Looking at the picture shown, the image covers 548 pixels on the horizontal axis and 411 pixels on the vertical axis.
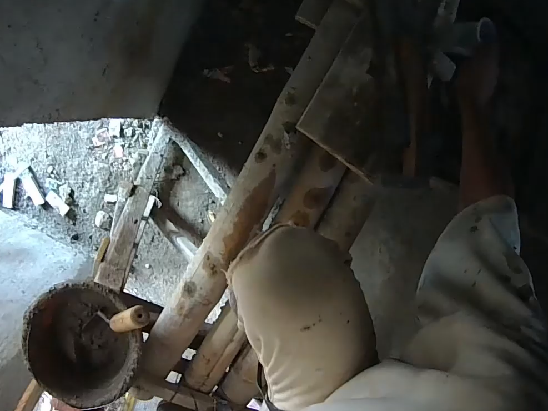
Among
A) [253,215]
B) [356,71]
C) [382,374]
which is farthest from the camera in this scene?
[253,215]

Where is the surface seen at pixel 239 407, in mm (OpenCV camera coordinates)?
(-65, 481, 707)

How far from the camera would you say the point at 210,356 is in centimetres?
68.8

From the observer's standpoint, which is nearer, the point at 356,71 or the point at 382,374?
the point at 382,374

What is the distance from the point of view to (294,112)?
1.937 feet

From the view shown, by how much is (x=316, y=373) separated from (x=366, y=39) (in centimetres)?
51.6

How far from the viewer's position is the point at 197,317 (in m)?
0.649

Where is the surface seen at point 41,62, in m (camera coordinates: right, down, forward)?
(-0.330, -0.207, 0.376)

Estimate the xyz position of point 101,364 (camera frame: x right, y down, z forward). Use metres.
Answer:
(-0.348, 0.343, 0.595)

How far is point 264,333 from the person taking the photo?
280 millimetres

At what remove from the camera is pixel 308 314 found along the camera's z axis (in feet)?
0.877

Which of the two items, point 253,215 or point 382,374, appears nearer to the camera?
point 382,374

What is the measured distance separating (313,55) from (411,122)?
0.707ft

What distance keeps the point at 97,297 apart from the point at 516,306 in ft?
2.079

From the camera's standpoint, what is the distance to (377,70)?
1.760ft

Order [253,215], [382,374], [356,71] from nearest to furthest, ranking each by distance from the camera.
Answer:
[382,374] → [356,71] → [253,215]

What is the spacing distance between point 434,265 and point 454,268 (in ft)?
0.118

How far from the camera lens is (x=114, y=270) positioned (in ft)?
2.413

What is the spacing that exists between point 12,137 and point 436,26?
8.061ft

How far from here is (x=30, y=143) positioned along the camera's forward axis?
184.2 centimetres

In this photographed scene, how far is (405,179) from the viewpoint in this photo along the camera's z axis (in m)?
0.561

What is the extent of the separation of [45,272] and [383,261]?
1.605 m
